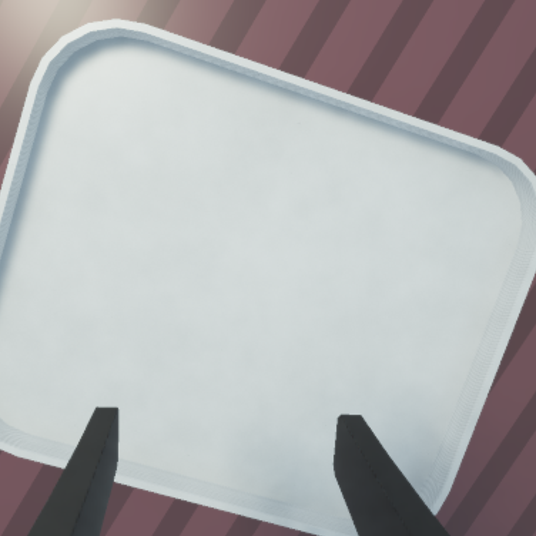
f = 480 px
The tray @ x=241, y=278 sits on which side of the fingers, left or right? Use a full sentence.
Relative to my fingers, the tray @ x=241, y=278 is on my right.
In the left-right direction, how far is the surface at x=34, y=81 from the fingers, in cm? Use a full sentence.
Compared with the fingertips, the surface at x=34, y=81 sits off to the side by 9.5 cm to the left.
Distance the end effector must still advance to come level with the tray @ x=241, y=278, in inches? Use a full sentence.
Along the gripper's pointing direction, the tray @ x=241, y=278 lies ahead of the fingertips by 6.6 in.
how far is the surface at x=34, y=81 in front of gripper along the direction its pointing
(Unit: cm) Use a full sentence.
Only counting the approach direction, the surface at x=34, y=81 is forward of the fingertip plane by 15.1 cm.
